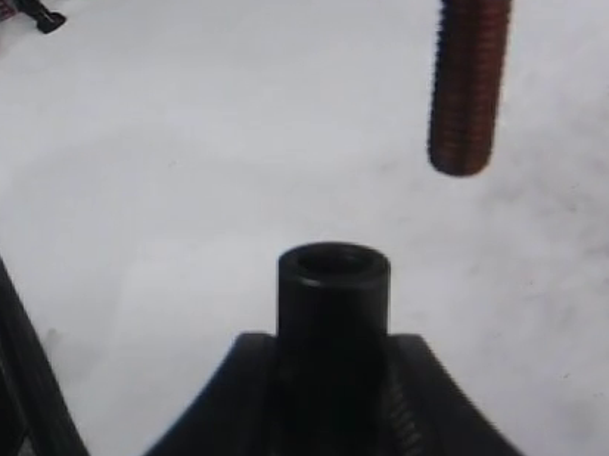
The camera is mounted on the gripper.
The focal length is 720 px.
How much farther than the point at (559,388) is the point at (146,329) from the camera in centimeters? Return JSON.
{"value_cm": 8.3}
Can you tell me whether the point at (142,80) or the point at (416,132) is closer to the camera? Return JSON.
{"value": "point at (416,132)"}
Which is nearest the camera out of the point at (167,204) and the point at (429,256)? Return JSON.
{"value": "point at (429,256)"}
